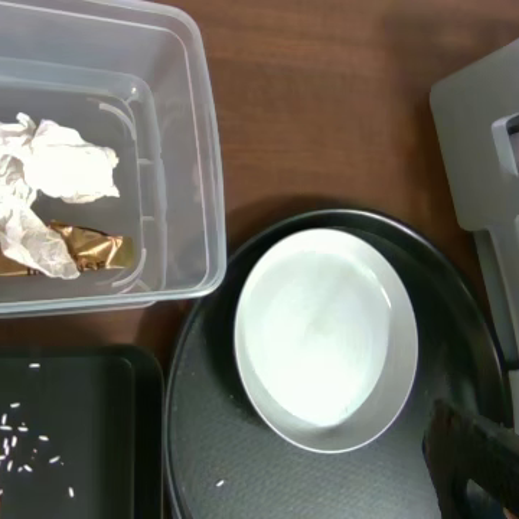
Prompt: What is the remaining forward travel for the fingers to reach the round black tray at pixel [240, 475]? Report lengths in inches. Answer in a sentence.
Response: To be level with the round black tray at pixel [240, 475], the gripper must still advance 7.3 inches.

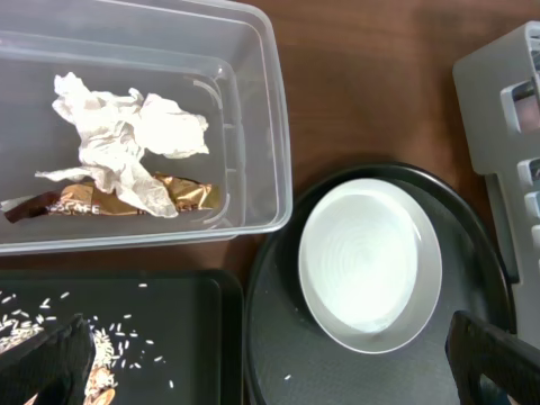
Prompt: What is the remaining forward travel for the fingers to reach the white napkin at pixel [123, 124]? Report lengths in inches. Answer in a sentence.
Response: To be level with the white napkin at pixel [123, 124], the gripper must still advance 9.4 inches.

